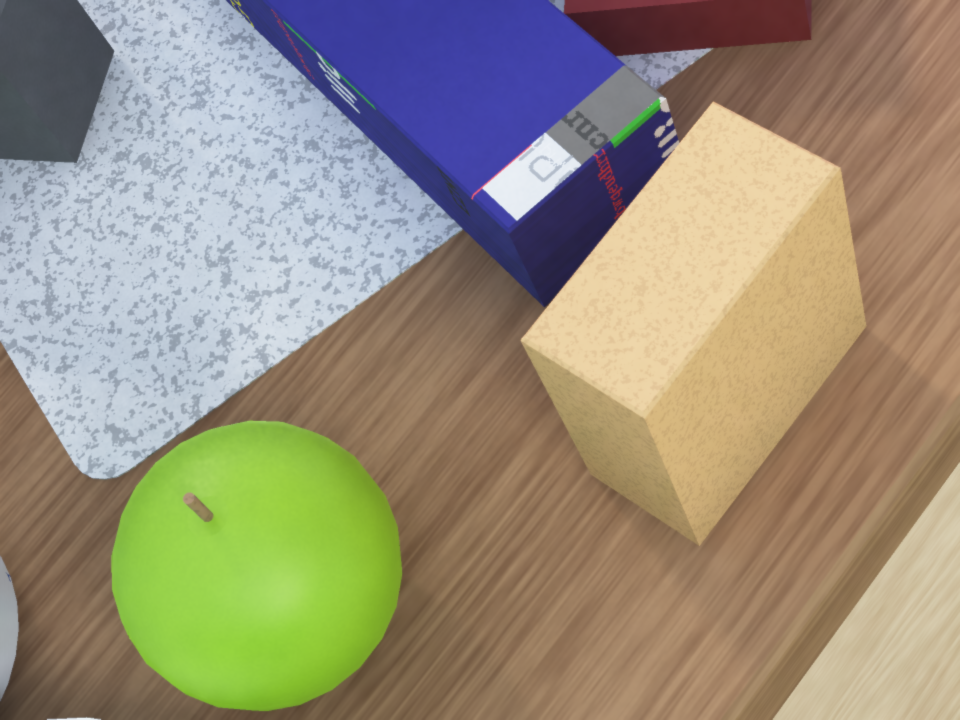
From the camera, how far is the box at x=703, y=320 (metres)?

It's roughly 0.360 m from the lens.

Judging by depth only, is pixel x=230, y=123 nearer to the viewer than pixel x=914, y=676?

yes

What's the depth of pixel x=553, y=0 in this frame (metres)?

0.492 m.

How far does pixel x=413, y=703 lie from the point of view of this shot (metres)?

Roughly 0.416 m from the viewpoint.

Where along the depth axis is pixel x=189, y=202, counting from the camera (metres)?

Around 0.493 m.

